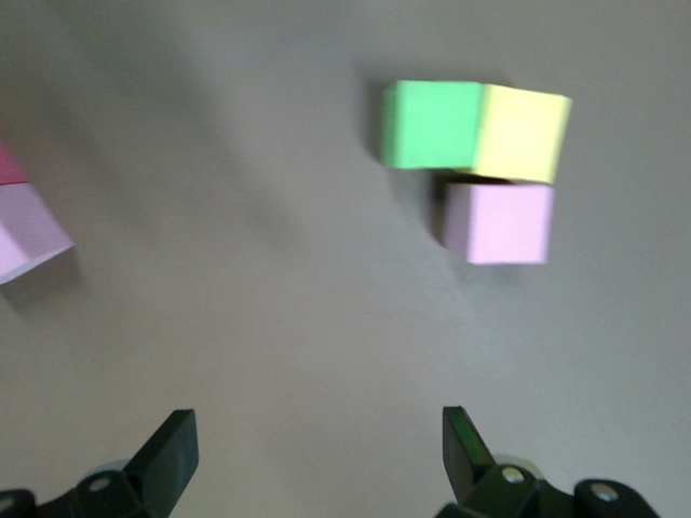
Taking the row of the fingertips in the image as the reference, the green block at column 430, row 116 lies above it.
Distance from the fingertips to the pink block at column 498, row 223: 21.5 cm.
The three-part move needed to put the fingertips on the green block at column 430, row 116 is 7.0 cm right, 14.6 cm up and 14.9 cm forward.
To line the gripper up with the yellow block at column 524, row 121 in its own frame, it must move 14.4 cm up.
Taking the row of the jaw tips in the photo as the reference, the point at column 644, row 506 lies below it.
